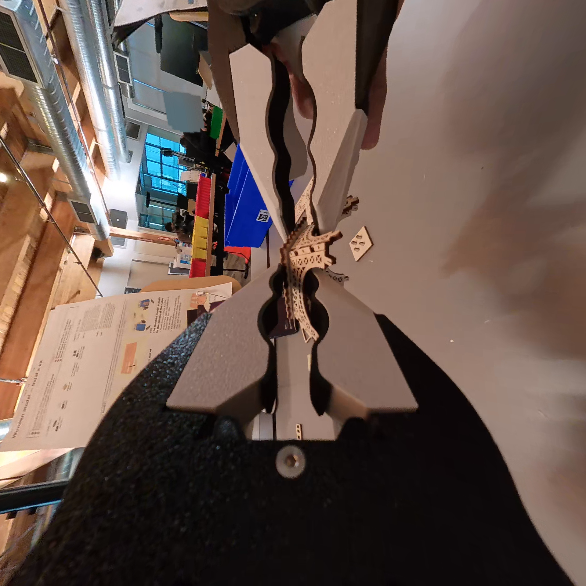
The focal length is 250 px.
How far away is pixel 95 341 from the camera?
20.02 inches

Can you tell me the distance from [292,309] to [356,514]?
10.5cm

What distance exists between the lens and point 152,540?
0.132 feet

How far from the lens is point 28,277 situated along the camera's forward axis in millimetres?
4473

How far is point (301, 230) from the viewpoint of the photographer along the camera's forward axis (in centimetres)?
13.6

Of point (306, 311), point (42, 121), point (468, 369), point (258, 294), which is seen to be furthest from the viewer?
point (42, 121)

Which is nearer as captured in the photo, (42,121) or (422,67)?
(422,67)

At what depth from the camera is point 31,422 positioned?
0.47 m

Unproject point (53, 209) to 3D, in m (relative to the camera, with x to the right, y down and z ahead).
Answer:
(-4.722, -1.640, 4.848)

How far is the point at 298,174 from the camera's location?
0.17m

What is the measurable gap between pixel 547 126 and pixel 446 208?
7.2cm

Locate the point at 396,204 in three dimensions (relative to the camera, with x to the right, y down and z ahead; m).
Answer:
(0.111, -0.096, 0.266)

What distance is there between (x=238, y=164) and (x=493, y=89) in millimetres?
637

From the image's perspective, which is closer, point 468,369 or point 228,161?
point 468,369

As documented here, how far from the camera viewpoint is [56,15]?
151.76 inches

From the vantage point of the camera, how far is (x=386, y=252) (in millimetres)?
271

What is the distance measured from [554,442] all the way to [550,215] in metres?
0.13

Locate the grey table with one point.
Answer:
(475,190)
